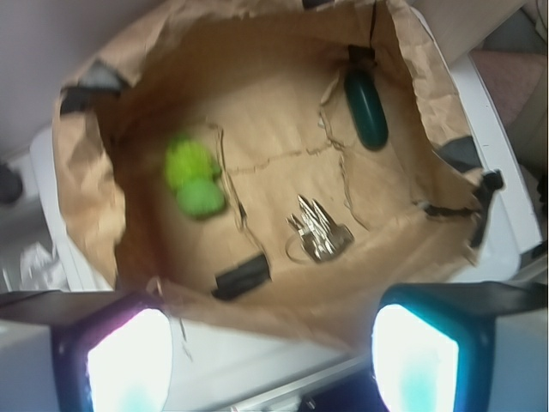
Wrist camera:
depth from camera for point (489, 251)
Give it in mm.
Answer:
257 millimeters
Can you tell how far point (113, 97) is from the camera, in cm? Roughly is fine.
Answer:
17 centimeters
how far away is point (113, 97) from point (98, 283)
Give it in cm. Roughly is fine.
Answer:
17 centimeters
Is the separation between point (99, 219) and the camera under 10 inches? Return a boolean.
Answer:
true
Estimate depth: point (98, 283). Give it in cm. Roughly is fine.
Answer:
26 centimeters
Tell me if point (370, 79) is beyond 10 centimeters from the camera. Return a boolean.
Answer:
true
